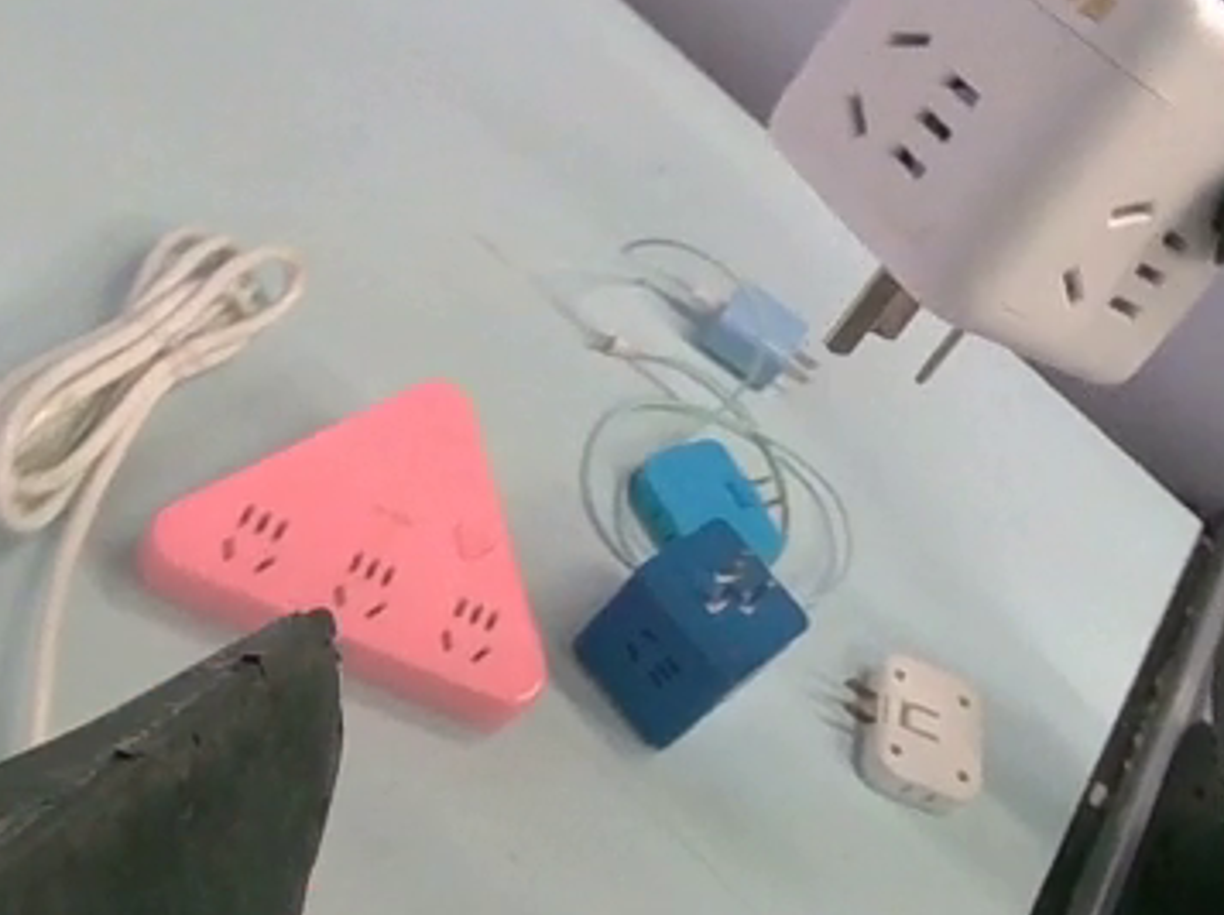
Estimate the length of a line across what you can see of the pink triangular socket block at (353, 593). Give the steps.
Physical span ~ 10.0 cm
Endpoints: (288, 448), (399, 695)
Span in pixels = sqrt((399 - 288)**2 + (695 - 448)**2) = 271 px
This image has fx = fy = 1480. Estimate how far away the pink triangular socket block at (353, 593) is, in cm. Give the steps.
Distance = focal length * physical span / span in pixels = 1480 * 10.0 / 271 = 54.6 cm
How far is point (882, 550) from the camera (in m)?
0.75
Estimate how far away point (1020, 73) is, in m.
0.20
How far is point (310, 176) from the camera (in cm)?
68.9
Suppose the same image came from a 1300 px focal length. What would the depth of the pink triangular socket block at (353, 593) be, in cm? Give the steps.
Distance = focal length * physical span / span in pixels = 1300 * 10.0 / 271 = 48.0 cm
